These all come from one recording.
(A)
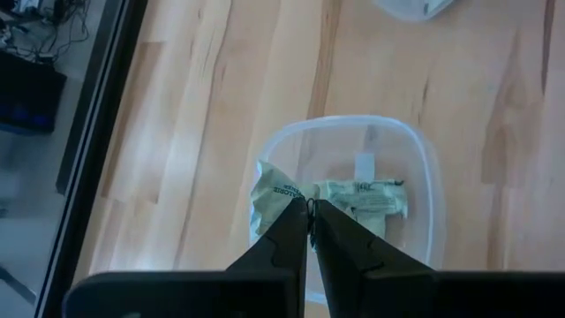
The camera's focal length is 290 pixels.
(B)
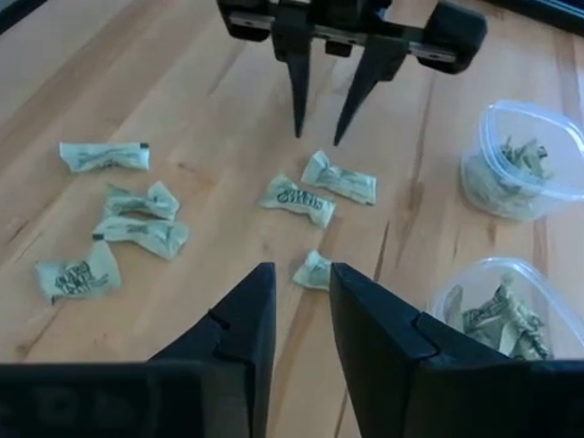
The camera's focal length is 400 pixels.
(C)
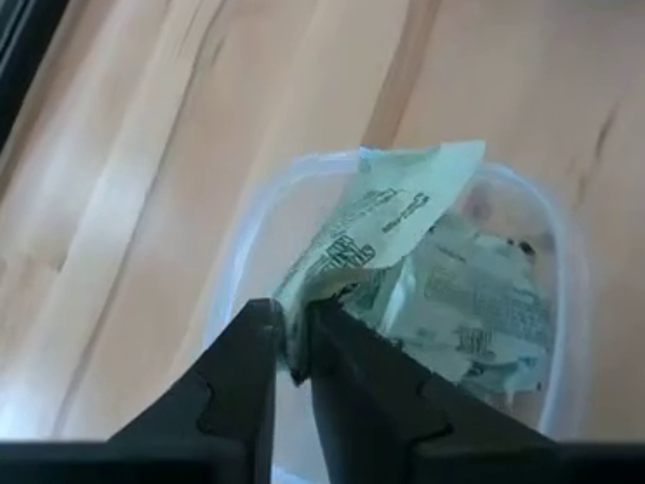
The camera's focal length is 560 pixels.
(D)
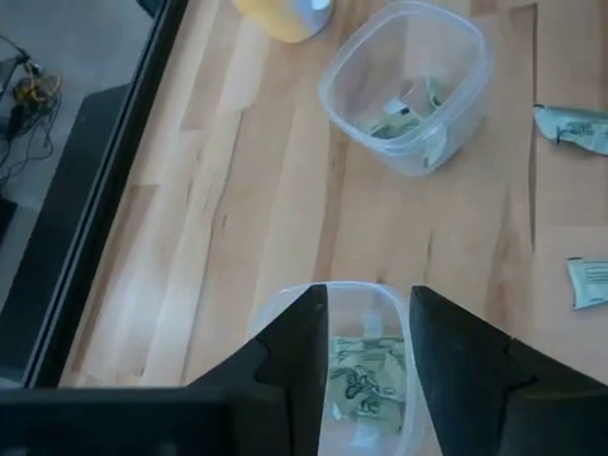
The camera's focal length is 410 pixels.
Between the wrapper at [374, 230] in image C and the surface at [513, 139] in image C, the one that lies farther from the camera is the surface at [513, 139] in image C.
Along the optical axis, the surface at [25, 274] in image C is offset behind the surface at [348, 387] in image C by 19.2 cm.
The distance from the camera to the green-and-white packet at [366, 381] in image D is 20.9 cm.
